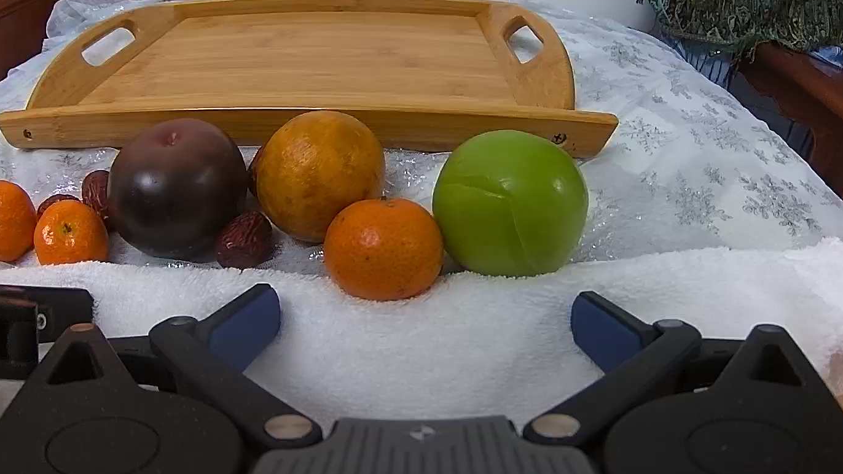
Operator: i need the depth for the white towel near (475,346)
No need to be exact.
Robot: 5 inches, roughly.
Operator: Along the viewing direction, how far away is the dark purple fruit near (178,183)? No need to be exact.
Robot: Approximately 6 inches.
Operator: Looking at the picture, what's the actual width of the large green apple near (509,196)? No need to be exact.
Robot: Approximately 2 inches.
